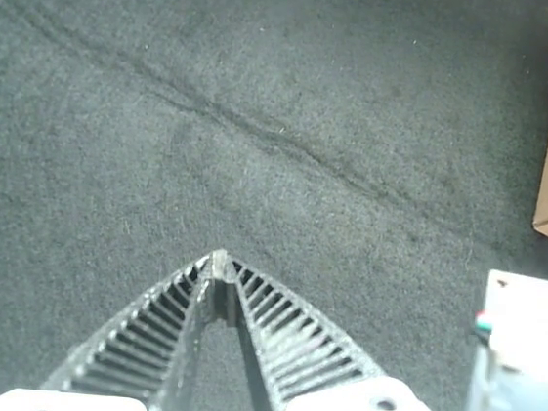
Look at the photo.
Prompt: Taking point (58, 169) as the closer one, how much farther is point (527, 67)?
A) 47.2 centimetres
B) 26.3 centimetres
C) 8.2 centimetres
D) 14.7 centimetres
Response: C) 8.2 centimetres

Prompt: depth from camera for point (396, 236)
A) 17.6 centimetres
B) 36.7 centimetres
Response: A) 17.6 centimetres

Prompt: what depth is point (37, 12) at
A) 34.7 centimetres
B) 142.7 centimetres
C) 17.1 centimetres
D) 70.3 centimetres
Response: C) 17.1 centimetres

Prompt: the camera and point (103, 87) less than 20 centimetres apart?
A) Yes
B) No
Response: A) Yes

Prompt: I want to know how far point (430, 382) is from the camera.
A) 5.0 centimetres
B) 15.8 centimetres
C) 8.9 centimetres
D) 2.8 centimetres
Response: B) 15.8 centimetres

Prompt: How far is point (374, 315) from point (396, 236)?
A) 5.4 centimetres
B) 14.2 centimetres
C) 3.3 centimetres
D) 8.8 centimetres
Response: C) 3.3 centimetres

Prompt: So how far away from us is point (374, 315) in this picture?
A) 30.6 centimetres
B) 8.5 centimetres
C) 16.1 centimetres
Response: C) 16.1 centimetres

